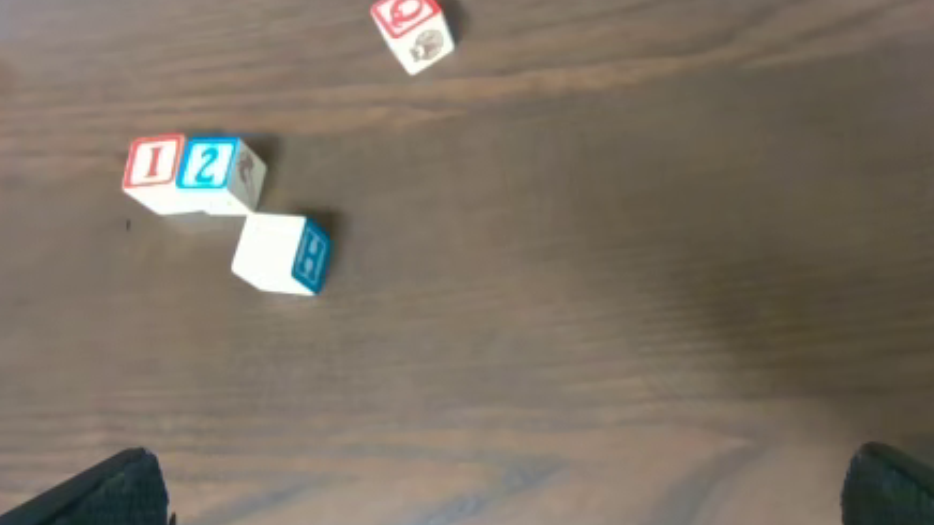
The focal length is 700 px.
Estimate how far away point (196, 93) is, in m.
0.407
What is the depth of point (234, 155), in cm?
34.6
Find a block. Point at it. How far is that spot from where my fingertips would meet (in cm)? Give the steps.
Where the fingertips would meet: pixel (493, 501), depth ≈ 9.5 cm
Block: pixel (279, 262), depth ≈ 31.7 cm
Ahead = object depth - fingertip depth = 31.7 - 9.5 = 22.2 cm
Right of the fingertips ≈ -9.8 cm
Down from the fingertips ≈ -2.7 cm
Straight-line distance = sqrt(ahead^2 + right^2 + down^2) = sqrt(22.2^2 + (-9.8)^2 + (-2.7)^2) = 24.4 cm
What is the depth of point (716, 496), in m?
0.273
